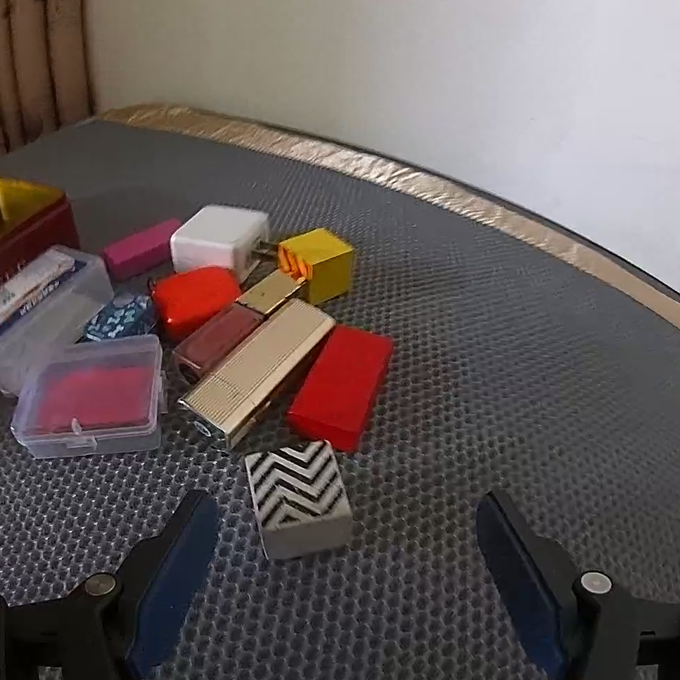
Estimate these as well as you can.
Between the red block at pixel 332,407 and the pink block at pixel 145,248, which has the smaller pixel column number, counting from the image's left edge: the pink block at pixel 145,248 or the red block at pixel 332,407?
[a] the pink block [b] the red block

[a] the pink block

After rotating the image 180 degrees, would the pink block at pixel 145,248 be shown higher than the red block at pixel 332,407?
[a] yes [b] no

[b] no

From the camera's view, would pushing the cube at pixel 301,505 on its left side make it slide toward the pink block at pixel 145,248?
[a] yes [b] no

[b] no

